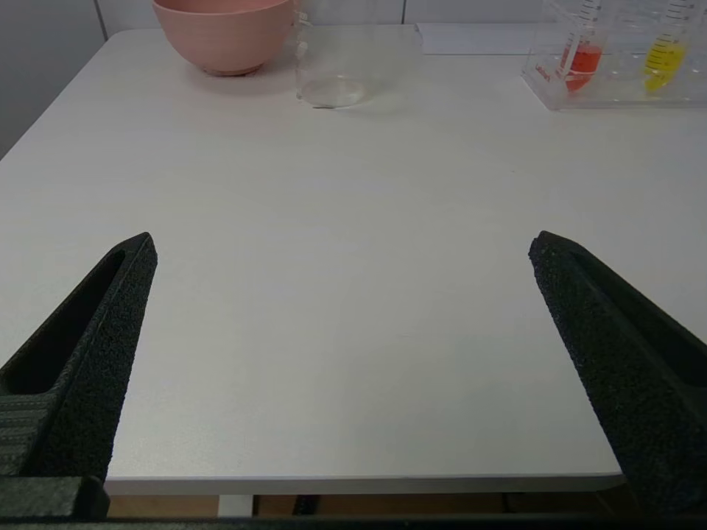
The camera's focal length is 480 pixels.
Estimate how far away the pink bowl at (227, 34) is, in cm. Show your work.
Real span ~ 11.9 cm
Edges: (167, 37), (286, 37)
Apparent span = 286 - 167 = 119 px
Depth = focal length * real span / apparent span = 480 * 11.9 / 119 = 48.0 cm
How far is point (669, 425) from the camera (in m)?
0.07
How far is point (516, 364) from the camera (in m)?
0.25
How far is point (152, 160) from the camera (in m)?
0.39
